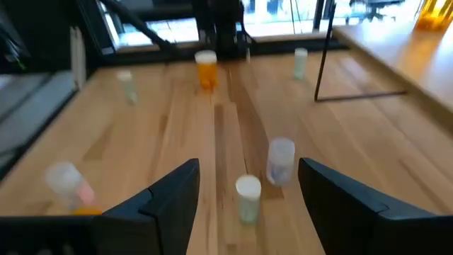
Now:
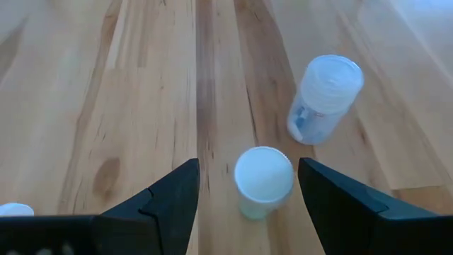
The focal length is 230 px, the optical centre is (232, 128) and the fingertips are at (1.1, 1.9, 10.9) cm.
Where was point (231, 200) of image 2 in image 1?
[235, 214]
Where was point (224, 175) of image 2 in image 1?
[230, 201]
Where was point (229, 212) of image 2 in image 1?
[234, 221]
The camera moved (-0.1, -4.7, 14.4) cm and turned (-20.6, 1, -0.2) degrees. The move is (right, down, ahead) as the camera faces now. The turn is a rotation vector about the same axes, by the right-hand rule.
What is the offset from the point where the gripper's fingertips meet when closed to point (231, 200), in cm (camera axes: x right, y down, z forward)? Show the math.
Same point in image 1: (235, 214)
Lens distortion: small
Corrected for the turn = (235, 214) rotated by (20.6, -1, 0.2) degrees = (231, 128)
Disparity in y = 128 - 200 = -72 px
Pixels from centre = 128 - 128 = 0 px
Depth = (focal length × move down - pixels from centre × move ahead) / disparity = (230 × (-4.7) - 0 × 14.4) / (-72) = (-1081 - 0) / (-72) = -1081 / (-72) = 15.0 cm
Right of the camera = (x - centre x) × depth / focal length = (231 - 232) × 15.0 / 230 = -0.1 cm
Down from the camera = (y - centre y) × depth / focal length = (200 - 128) × 15.0 / 230 = 4.7 cm
Offset = (right, down, depth) - fingertips = (-0.1, 4.7, 15.0) - (1.1, 1.9, 10.9) = (-1.2, 2.8, 4.1) cm
Would the fingertips close on that exact spot? no
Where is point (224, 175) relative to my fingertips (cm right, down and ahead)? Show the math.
Same point in image 1: (230, 201)
Lens distortion: small
Corrected for the turn = (230, 201) rotated by (20.6, -1, 0.2) degrees = (226, 116)
Disparity in y = 116 - 175 = -59 px
Pixels from centre = 116 - 128 = -12 px
Depth = (focal length × move down - pixels from centre × move ahead) / disparity = (230 × (-4.7) - (-12) × 14.4) / (-59) = (-1081 - (-172.8)) / (-59) = -908.2 / (-59) = 15.4 cm
Right of the camera = (x - centre x) × depth / focal length = (224 - 232) × 15.4 / 230 = -0.5 cm
Down from the camera = (y - centre y) × depth / focal length = (175 - 128) × 15.4 / 230 = 3.1 cm
Offset = (right, down, depth) - fingertips = (-0.5, 3.1, 15.4) - (1.1, 1.9, 10.9) = (-1.6, 1.2, 4.5) cm
Would the fingertips close on that exact spot? no
